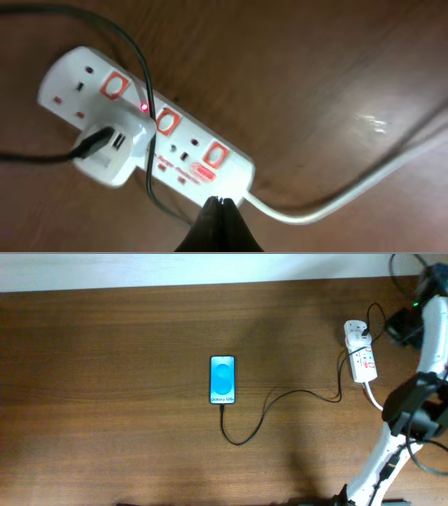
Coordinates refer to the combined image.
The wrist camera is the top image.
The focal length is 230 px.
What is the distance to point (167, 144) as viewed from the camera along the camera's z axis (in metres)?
0.209

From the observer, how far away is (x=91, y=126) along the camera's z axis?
173 mm

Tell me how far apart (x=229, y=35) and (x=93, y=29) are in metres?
0.127

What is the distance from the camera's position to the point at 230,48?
0.213 m

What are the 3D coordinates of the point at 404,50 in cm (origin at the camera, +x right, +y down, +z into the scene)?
(17.1, -7.0, 21.0)

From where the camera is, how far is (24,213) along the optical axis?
0.264 m

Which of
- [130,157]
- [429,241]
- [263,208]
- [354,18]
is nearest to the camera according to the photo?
[130,157]

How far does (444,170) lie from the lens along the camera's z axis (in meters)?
0.244

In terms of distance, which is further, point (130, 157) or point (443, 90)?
point (443, 90)

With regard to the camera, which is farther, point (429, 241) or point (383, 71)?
point (429, 241)

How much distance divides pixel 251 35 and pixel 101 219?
0.262 m

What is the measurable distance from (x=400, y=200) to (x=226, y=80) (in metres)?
0.239

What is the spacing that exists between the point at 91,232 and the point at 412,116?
377 mm

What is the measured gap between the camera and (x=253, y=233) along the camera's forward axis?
0.267 meters

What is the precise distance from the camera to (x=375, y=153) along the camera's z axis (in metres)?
0.238

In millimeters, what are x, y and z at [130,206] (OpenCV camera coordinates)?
(-105, 93, 259)

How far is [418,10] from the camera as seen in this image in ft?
0.661

